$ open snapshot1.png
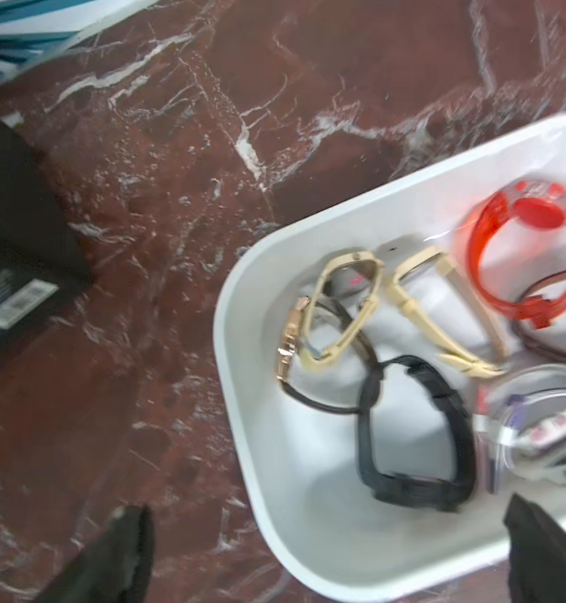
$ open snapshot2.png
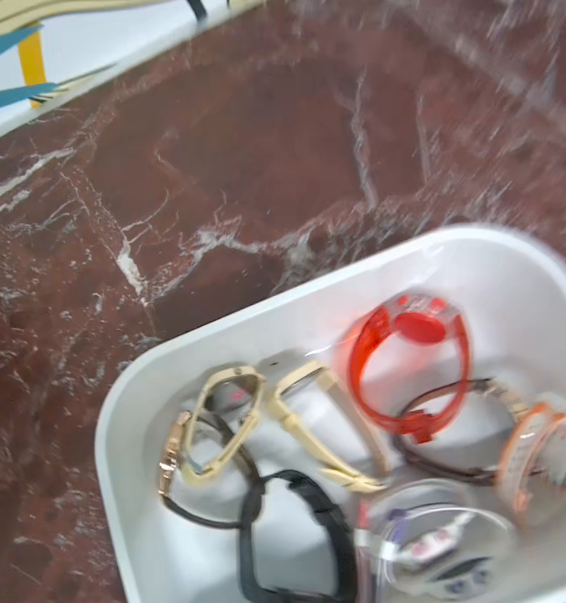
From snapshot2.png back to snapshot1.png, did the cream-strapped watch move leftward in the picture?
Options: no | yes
no

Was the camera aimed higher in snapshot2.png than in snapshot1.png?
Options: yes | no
yes

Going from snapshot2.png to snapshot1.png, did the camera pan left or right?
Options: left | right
left

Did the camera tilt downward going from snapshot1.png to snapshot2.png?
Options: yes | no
no

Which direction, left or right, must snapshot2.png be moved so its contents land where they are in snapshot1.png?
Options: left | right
right

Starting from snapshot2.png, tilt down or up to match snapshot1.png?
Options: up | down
down

